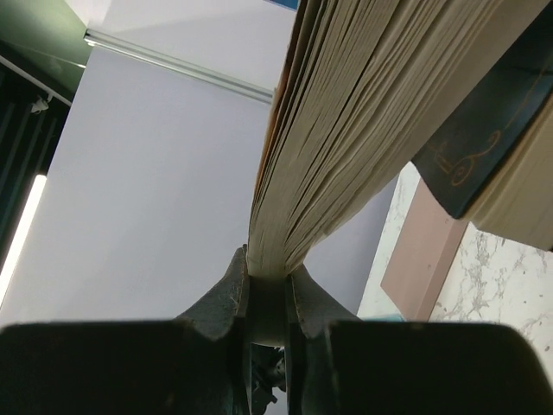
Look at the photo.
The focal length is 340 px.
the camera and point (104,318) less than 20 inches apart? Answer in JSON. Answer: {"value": false}
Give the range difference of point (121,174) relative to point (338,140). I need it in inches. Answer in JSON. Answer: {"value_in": 33.8}
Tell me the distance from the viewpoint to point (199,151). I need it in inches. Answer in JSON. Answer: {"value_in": 37.4}
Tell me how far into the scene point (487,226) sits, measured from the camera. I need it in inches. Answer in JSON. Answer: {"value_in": 3.3}
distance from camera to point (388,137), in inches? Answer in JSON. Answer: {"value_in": 3.2}
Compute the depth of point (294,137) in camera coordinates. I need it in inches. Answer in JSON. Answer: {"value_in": 3.3}
